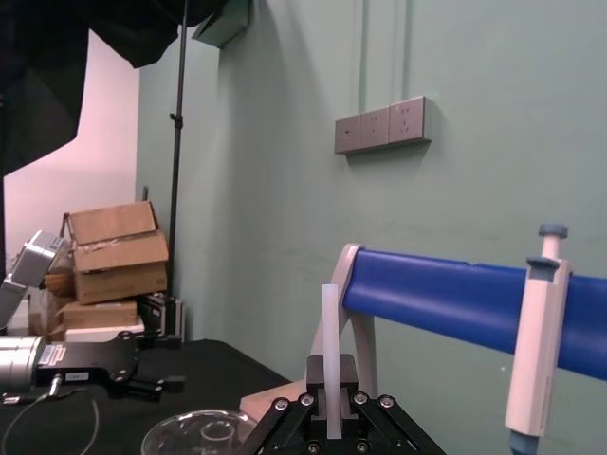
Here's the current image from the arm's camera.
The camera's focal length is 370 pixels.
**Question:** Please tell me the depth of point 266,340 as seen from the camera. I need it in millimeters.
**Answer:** Roughly 1266 millimeters

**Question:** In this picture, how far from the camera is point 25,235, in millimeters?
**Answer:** Roughly 2245 millimeters

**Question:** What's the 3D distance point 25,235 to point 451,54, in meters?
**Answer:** Roughly 2.530 meters

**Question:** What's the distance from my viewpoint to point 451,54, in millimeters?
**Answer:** Roughly 748 millimeters

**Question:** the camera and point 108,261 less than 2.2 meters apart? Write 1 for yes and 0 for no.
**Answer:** 1

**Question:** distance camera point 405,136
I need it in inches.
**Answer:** Roughly 31.1 inches

